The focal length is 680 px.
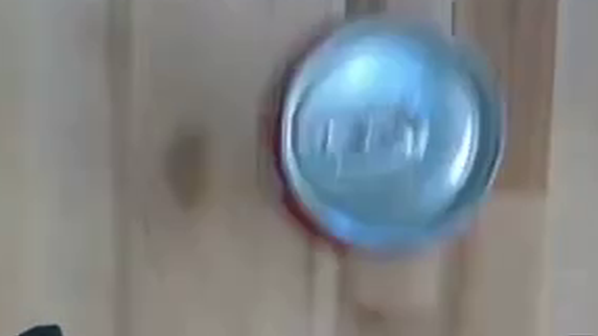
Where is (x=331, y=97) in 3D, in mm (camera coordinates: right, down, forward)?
(13, -29, 290)

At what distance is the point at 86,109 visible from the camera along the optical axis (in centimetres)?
28.7

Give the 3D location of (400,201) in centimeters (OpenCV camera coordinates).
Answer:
(4.3, 1.5, 29.1)

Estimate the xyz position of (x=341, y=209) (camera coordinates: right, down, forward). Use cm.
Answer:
(1.8, 1.8, 29.0)

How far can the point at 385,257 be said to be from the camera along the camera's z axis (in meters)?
0.291

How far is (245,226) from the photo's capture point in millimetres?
289

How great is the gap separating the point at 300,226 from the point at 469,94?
9.0cm

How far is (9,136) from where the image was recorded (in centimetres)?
28.5

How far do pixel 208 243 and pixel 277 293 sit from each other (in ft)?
0.121

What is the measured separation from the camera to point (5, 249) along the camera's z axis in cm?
28.5

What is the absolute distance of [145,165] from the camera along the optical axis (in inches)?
11.32

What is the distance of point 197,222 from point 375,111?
0.089 metres

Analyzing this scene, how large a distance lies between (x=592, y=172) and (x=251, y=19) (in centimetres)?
15.8

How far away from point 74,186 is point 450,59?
0.551ft

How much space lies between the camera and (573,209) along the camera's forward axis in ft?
0.965

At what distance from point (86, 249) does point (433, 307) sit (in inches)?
6.01

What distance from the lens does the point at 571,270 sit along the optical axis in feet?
0.965

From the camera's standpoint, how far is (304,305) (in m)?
0.290
